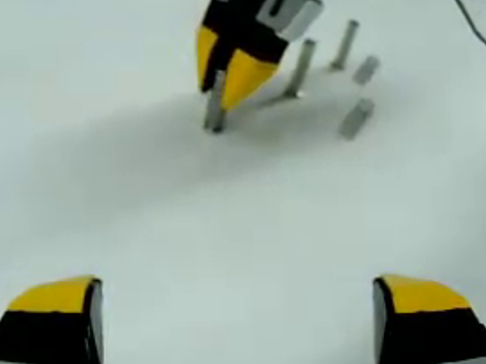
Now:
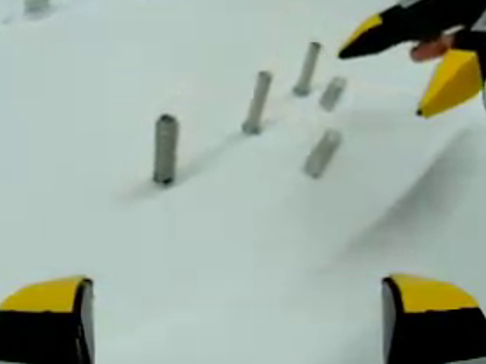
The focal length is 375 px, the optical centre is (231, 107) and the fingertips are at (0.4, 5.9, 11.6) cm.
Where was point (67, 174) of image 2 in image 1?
[111, 127]
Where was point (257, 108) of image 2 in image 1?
[298, 76]
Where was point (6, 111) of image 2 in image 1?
[53, 66]
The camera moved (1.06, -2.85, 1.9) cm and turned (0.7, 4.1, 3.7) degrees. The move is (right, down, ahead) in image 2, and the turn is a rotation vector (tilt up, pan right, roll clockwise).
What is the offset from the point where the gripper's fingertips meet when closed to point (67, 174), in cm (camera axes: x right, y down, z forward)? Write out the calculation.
Match in image 1: (111, 127)
Lens distortion: too large to triangulate
Depth: about 25.0 cm
Right of the camera: about -11.9 cm
Down from the camera: about 4.9 cm
From the fingertips = (right, down, depth) - fingertips = (-11.9, 4.9, 25.0) - (0.4, 5.9, 11.6) = (-12.3, -1.0, 13.4) cm
Is that point where the fingertips would close? no
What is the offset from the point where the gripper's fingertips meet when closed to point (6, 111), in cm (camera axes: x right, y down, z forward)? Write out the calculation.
Match in image 1: (53, 66)
Lens distortion: too large to triangulate
Depth: about 28.5 cm
Right of the camera: about -19.7 cm
Down from the camera: about 0.4 cm
From the fingertips = (right, down, depth) - fingertips = (-19.7, 0.4, 28.5) - (0.4, 5.9, 11.6) = (-20.1, -5.5, 16.9) cm
Is that point where the fingertips would close? no
